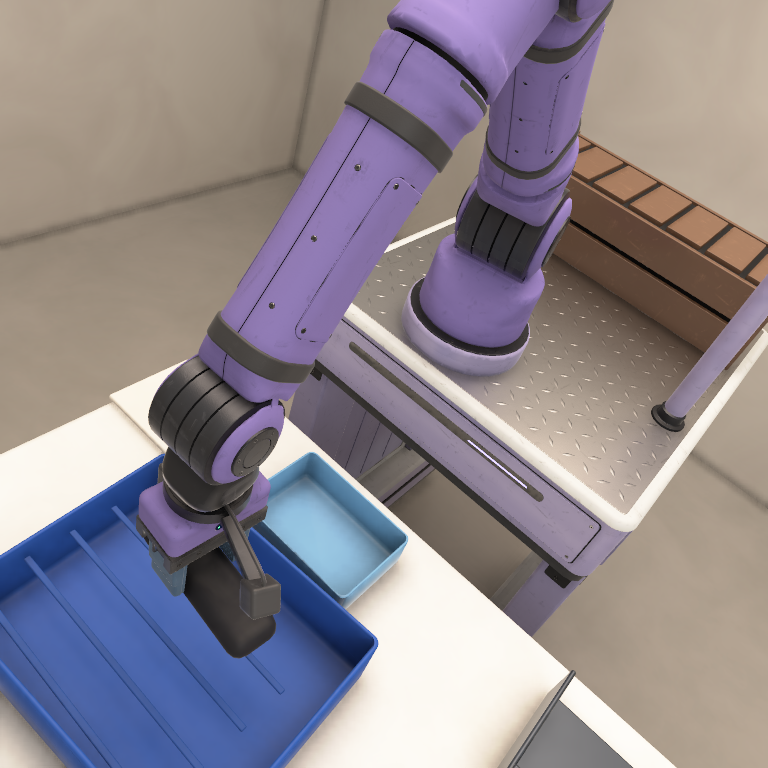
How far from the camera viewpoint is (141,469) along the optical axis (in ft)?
2.64

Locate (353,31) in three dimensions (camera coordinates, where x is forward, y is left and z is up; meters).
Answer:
(2.708, 0.120, 1.381)

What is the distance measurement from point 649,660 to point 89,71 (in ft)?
7.88

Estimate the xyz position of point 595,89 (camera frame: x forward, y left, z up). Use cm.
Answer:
(221.6, -67.8, 94.4)

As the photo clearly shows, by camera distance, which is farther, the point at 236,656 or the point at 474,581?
the point at 474,581

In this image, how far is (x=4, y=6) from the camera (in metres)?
1.88

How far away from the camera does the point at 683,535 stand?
221.3 centimetres

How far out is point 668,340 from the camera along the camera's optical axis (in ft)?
3.89

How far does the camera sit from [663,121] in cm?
212.6

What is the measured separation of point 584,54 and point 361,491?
618 mm

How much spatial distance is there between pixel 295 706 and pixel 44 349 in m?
1.66

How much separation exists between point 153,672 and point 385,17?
8.283ft

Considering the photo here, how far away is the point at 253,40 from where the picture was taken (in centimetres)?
259.1

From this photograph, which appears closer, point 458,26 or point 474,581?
point 458,26

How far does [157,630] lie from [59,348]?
1600mm

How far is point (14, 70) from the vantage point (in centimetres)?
200.0

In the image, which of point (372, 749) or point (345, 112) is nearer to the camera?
point (345, 112)

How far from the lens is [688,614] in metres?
1.99

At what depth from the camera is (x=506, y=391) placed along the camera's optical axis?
0.97 metres

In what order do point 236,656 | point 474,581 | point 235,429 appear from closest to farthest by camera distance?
point 235,429 < point 236,656 < point 474,581

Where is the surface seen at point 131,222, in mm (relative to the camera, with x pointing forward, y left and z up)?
(2595, 949, 607)

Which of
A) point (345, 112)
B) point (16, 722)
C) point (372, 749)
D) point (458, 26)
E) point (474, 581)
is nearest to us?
point (458, 26)

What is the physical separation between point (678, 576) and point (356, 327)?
156.6cm
